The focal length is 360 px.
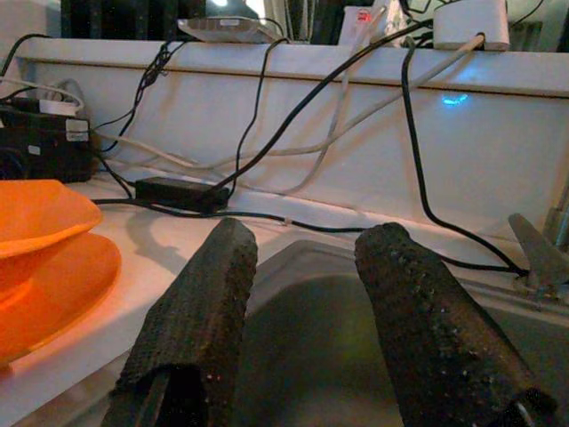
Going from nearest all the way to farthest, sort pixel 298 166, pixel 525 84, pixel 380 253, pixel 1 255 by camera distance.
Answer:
pixel 380 253 < pixel 1 255 < pixel 525 84 < pixel 298 166

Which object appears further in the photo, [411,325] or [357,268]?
[357,268]

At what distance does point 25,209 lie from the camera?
0.994 feet

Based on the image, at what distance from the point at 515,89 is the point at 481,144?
0.064 m

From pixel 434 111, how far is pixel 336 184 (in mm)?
149

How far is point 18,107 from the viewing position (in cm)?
56.5

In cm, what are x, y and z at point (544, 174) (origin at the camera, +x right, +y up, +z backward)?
(28.8, 4.0, -38.9)

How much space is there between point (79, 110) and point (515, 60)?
63.7cm

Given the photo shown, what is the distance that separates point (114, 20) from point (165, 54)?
0.236 metres

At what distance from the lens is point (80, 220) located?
273 millimetres

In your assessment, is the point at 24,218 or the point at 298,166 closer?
the point at 24,218

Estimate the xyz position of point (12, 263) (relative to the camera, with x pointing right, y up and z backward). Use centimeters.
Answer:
(-15.2, -2.9, -20.0)

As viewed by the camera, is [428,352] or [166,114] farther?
[166,114]

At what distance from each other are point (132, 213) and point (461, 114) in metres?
0.426

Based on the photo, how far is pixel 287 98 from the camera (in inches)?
18.86

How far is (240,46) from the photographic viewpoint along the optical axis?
48.6 cm

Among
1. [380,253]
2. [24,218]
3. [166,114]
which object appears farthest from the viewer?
[166,114]

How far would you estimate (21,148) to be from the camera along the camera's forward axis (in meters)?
0.547

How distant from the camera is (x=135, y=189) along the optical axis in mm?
538

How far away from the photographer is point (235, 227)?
0.324ft

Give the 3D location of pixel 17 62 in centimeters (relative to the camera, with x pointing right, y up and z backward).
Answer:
(-50.5, 28.3, -67.7)

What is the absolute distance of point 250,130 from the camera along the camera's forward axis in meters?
0.509

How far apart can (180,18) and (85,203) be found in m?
0.435
